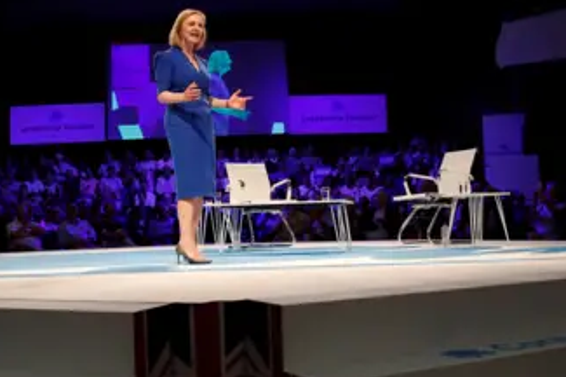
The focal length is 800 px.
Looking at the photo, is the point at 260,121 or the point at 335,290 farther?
the point at 260,121

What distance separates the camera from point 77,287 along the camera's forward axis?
12.0 feet

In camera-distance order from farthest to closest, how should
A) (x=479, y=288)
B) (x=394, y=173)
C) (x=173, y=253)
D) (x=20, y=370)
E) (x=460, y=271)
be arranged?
(x=394, y=173)
(x=173, y=253)
(x=460, y=271)
(x=479, y=288)
(x=20, y=370)

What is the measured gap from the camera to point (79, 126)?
546 inches

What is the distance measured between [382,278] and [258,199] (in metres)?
2.84

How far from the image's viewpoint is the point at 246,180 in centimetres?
660

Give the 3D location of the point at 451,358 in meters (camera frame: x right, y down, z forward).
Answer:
(0.59, 0.59, 2.85)

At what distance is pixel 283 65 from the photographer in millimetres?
14093

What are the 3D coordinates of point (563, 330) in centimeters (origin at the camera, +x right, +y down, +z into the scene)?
(115, 59, 343)

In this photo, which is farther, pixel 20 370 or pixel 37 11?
pixel 37 11

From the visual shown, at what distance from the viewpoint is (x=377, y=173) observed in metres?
12.7

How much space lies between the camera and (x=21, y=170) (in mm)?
13092

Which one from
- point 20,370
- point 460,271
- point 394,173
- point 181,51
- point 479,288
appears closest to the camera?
point 20,370

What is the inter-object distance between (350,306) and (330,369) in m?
0.24

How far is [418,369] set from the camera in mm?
2656

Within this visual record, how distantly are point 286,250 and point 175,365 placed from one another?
417cm

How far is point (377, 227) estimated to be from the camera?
33.1 feet

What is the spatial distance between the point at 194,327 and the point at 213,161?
2.46 meters

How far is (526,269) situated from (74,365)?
7.96ft

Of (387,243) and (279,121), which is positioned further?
(279,121)

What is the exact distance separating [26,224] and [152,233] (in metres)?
1.83

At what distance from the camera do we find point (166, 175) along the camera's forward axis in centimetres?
1258

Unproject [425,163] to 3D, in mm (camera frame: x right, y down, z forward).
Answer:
(2197, -391, 12667)
